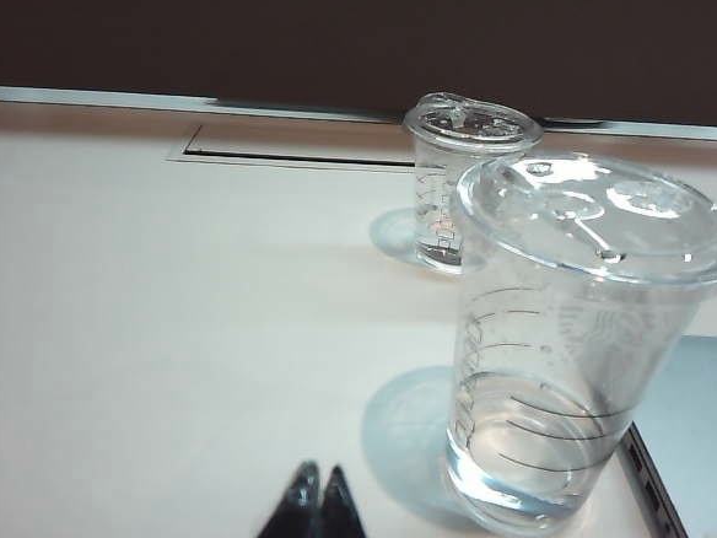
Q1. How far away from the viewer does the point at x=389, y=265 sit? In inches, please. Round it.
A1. 17 in.

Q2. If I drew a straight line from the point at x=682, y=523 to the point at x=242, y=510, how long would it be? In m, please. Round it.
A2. 0.19 m.

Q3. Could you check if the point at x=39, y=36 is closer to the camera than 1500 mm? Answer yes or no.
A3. Yes.

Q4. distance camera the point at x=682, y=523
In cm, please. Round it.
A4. 23 cm.

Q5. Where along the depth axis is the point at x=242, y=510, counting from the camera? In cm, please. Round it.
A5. 25 cm.

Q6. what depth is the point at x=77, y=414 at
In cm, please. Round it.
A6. 29 cm.

